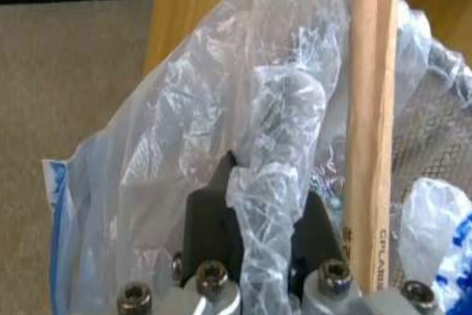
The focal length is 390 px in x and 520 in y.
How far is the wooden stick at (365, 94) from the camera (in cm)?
11.8
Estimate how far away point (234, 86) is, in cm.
14.7
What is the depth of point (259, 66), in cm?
13.4
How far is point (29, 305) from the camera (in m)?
0.461
